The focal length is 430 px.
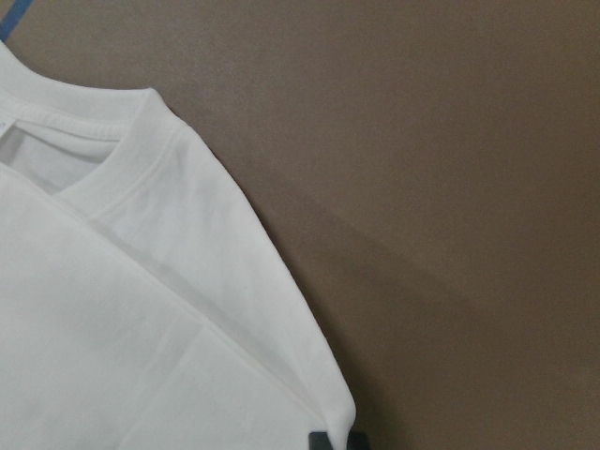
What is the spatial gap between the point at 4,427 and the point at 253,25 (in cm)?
22.9

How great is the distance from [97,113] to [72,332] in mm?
111

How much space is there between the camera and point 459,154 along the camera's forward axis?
193 mm

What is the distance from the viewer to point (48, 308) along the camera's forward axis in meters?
0.211

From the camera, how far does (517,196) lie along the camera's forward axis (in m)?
0.186

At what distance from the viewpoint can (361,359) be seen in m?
0.186

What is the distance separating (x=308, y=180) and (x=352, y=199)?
22mm

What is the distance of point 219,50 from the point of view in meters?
0.221

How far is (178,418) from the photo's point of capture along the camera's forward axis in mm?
191

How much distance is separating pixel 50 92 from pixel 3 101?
2.8cm

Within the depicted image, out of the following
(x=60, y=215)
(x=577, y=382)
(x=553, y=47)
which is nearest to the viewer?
(x=577, y=382)

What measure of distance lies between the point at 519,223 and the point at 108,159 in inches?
7.70

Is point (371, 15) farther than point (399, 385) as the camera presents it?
Yes

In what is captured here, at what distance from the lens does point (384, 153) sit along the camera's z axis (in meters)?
0.199

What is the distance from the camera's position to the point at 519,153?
0.189 metres

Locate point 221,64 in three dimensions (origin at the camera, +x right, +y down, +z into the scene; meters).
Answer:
(-0.040, -0.081, 0.220)

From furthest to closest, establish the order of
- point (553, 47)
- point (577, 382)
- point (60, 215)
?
1. point (60, 215)
2. point (553, 47)
3. point (577, 382)

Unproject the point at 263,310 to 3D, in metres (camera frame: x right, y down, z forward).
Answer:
(-0.016, 0.038, 0.191)

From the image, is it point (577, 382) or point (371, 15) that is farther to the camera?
point (371, 15)

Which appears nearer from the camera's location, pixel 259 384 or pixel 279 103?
pixel 259 384

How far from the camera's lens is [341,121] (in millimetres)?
205

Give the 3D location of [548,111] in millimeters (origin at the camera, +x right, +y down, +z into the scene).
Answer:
(109, -49, 190)

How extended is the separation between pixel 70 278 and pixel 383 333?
0.497 ft
